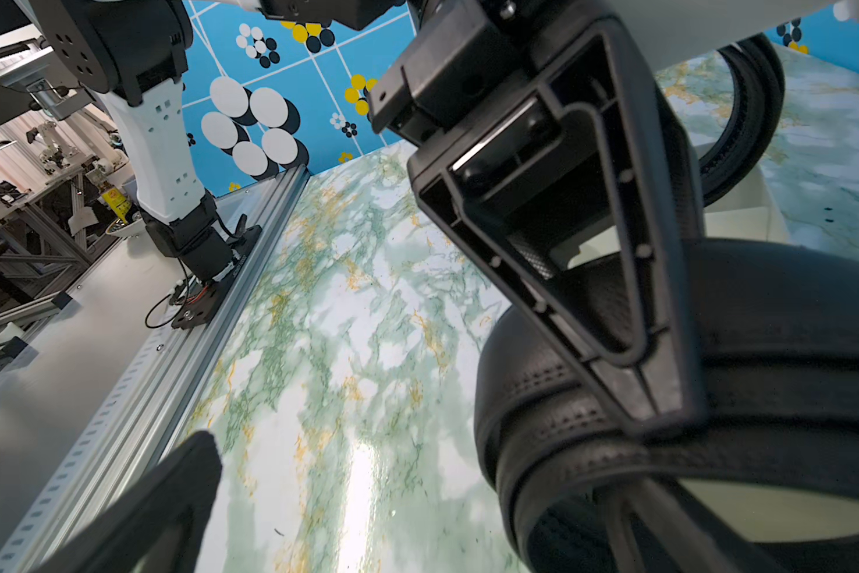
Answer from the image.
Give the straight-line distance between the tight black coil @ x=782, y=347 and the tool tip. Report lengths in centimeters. 8.1 cm
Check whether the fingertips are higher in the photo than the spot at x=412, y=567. yes
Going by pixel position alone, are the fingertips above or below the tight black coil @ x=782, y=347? below
